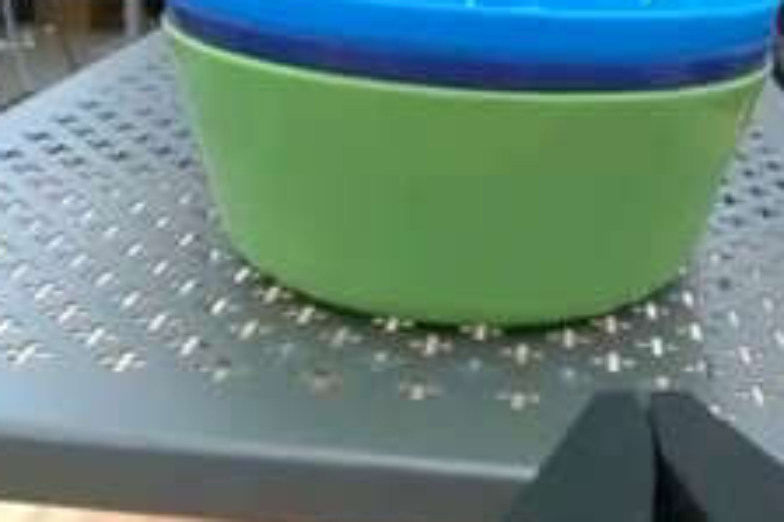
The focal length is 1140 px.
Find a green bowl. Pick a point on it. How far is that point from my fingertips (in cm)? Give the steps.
Where the fingertips would meet: at (653, 455), depth ≈ 11.0 cm
Green bowl: at (456, 194), depth ≈ 18.2 cm
Ahead = object depth − fingertip depth = 18.2 − 11.0 = 7.2 cm
Right of the fingertips ≈ -2.5 cm
Down from the fingertips ≈ -2.9 cm
Straight-line distance = √(ahead² + right² + down²) = √(7.2² + (-2.5)² + (-2.9)²) = 8.2 cm
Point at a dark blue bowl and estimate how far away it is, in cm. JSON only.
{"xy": [470, 43], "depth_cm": 17.0}
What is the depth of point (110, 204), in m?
0.247
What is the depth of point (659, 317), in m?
0.218
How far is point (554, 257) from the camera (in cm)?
19.4
